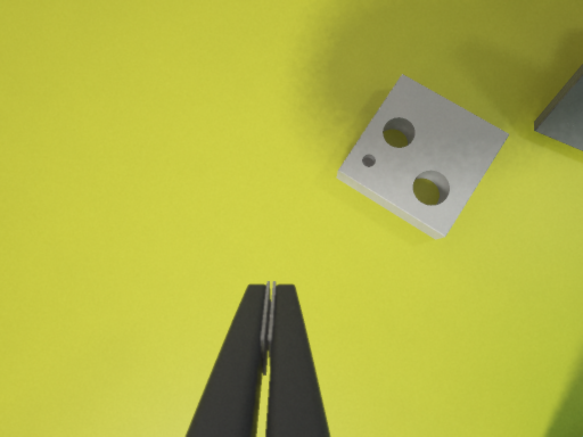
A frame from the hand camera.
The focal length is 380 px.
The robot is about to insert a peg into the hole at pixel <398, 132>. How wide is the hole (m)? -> 0.017
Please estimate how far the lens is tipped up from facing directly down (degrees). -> 9
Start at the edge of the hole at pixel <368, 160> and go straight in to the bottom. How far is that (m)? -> 0.006
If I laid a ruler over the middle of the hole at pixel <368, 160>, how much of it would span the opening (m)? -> 0.007
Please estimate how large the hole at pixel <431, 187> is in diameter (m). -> 0.019
